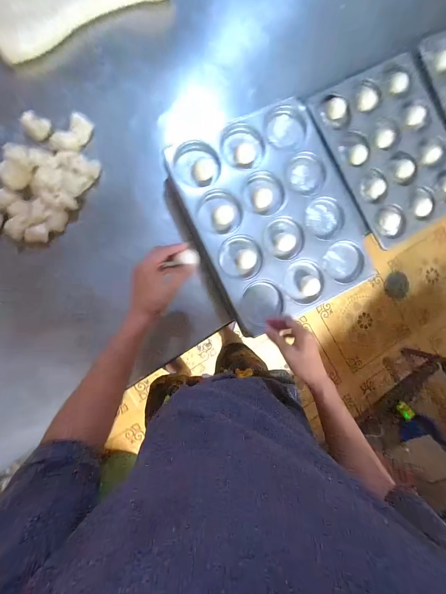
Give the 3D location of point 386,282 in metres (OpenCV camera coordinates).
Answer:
(1.107, -0.099, 1.599)

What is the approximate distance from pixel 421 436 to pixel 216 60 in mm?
1826

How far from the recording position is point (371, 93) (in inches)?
26.64

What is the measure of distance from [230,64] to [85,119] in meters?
0.406

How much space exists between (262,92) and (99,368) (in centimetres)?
79.9

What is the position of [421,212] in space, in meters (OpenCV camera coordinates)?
(0.580, -0.247, 0.693)

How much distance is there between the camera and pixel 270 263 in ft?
1.828

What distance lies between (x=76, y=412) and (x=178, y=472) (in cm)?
20.5

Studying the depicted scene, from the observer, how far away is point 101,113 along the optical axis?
58.7 cm

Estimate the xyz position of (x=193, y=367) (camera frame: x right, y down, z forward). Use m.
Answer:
(-0.178, 0.430, 1.440)

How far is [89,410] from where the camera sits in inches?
14.20

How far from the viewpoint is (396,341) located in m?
1.505

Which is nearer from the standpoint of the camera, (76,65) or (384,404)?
(76,65)

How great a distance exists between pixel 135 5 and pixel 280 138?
49.9cm

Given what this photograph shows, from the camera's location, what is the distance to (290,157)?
1.875 ft

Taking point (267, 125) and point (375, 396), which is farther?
point (375, 396)

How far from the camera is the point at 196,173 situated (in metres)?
0.532

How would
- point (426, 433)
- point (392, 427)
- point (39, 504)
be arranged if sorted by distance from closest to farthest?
point (39, 504) < point (426, 433) < point (392, 427)

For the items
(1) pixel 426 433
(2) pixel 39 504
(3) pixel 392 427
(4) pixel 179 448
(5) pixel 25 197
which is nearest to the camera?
(2) pixel 39 504

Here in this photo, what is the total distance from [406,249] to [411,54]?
1315 mm

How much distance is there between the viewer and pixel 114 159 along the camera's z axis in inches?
22.54

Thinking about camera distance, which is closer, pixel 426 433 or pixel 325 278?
pixel 325 278

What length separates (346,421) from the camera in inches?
15.72
